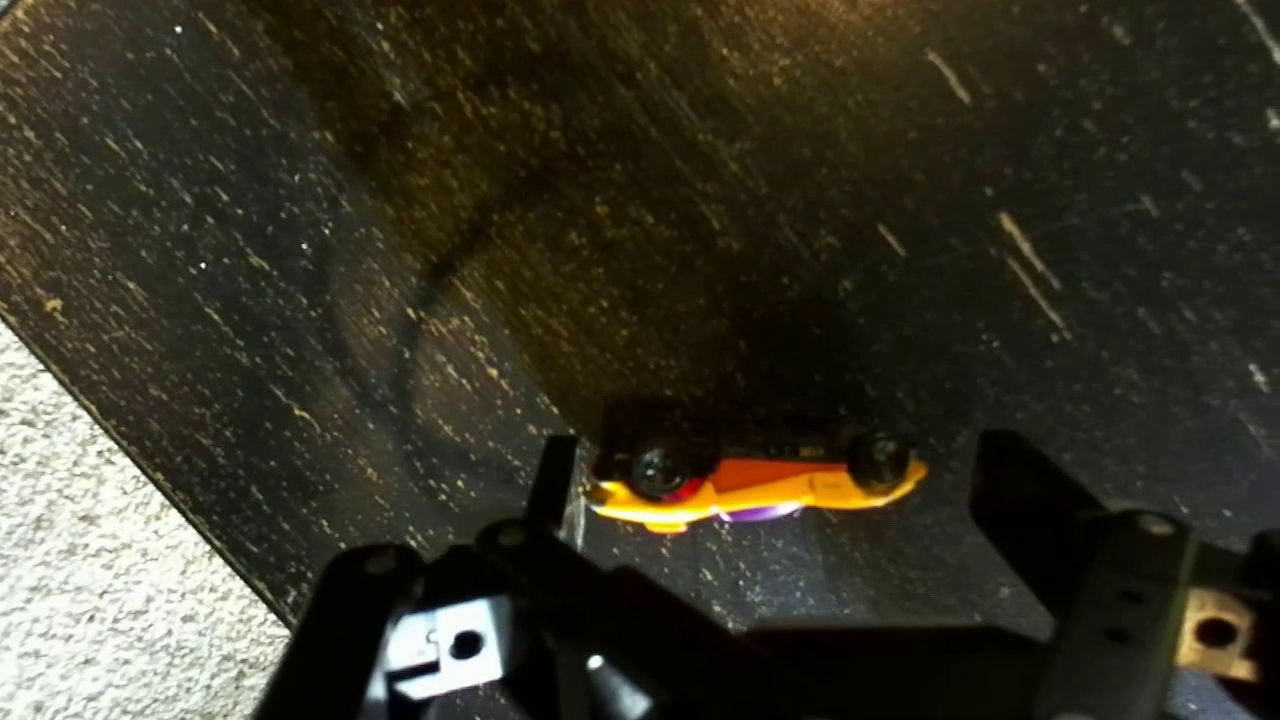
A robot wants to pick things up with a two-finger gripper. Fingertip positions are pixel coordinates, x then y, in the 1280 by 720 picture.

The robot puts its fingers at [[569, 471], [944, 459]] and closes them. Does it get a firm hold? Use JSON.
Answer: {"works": true}

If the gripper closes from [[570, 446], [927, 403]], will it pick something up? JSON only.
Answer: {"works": true}

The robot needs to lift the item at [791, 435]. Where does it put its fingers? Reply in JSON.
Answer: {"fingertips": [[755, 384], [757, 534]]}

